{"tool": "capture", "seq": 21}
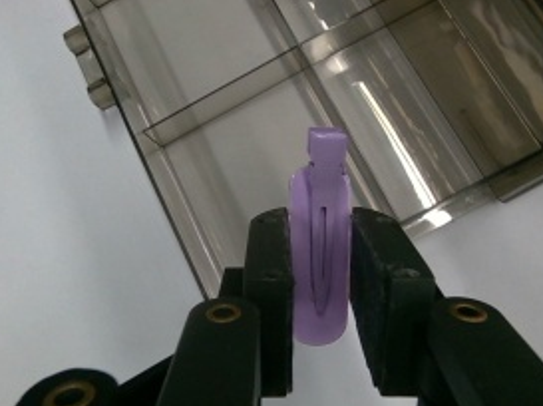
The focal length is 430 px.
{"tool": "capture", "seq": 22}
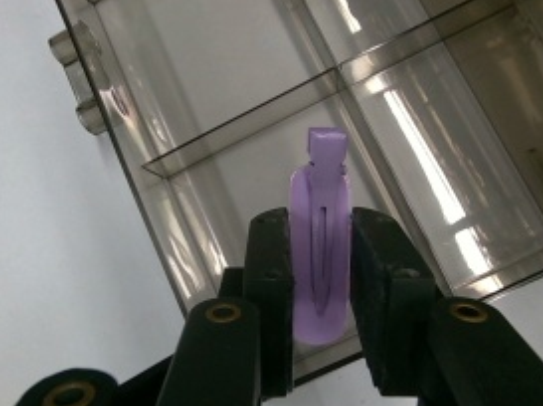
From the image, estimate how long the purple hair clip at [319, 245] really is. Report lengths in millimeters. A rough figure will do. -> 47
